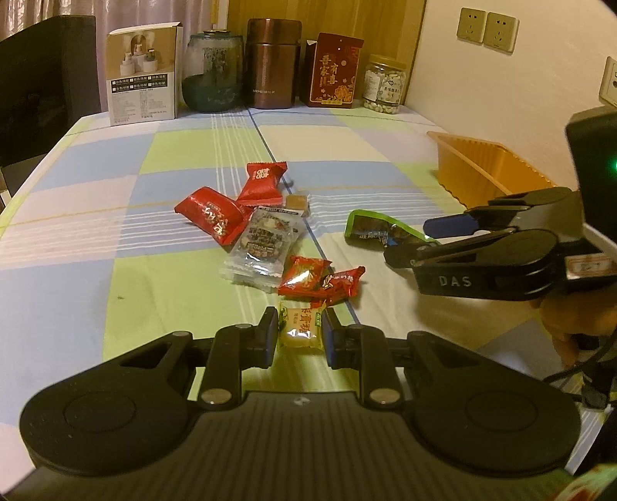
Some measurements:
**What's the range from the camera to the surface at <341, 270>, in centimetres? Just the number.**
22.9

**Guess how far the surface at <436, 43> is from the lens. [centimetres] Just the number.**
54.4

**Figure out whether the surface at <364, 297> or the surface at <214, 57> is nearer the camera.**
surface at <364, 297>

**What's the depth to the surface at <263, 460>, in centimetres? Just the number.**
4.2

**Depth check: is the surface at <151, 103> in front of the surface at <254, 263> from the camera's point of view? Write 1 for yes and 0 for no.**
0

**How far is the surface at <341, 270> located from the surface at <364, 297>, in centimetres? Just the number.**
3.1

